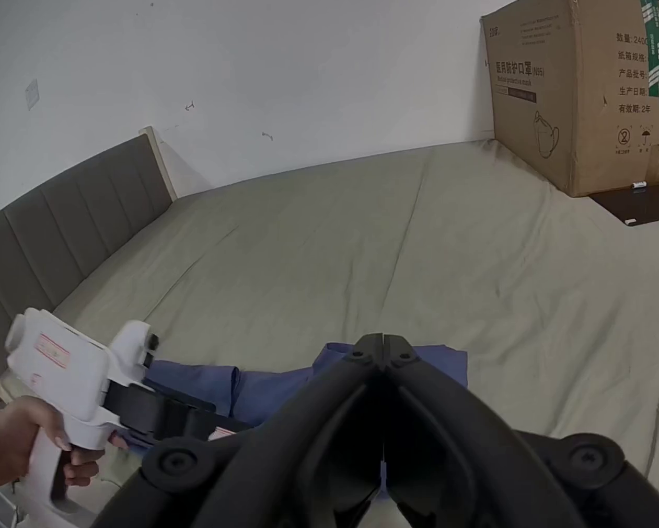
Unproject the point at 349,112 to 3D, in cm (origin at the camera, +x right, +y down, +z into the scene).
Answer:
(6.4, -58.6, 105.2)

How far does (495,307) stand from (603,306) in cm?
16.1

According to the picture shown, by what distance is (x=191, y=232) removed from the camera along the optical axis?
893 millimetres

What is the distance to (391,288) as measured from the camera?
0.458 meters

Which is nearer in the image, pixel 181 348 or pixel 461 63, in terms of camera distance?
pixel 181 348

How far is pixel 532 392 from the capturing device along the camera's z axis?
0.254 metres

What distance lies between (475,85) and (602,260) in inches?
35.25

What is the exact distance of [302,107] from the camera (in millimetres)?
1065

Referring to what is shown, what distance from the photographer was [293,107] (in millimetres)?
1071

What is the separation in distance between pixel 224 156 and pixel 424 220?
1.008 m

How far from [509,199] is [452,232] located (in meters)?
0.192

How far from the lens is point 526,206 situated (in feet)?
1.747

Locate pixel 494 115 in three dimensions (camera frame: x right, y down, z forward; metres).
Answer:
(0.632, -0.563, 0.924)

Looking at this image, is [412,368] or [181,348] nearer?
[412,368]

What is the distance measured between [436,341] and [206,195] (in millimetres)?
1185

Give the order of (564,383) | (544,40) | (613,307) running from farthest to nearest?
(544,40)
(613,307)
(564,383)

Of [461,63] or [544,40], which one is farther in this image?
[461,63]

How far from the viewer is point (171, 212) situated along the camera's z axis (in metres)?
1.179

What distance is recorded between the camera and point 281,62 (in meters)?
0.969

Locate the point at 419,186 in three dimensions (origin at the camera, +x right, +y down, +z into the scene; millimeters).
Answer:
(241, -207, 751)

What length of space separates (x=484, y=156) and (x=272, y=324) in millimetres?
821

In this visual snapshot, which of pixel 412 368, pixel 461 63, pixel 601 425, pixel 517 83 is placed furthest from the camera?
pixel 461 63

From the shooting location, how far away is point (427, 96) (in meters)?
0.963
